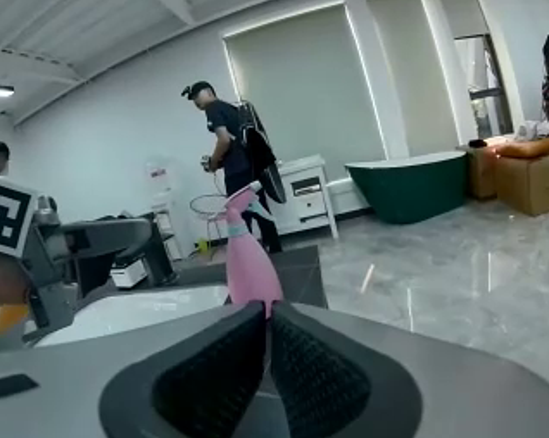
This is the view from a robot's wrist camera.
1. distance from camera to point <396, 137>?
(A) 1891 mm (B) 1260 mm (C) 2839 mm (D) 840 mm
(C)
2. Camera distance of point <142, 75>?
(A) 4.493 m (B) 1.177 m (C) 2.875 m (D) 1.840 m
(C)
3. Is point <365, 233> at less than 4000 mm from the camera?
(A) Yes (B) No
(A)
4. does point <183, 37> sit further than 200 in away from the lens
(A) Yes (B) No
(B)
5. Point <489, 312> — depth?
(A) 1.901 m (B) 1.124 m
(B)
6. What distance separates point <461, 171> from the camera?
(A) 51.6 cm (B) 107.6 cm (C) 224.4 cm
(C)
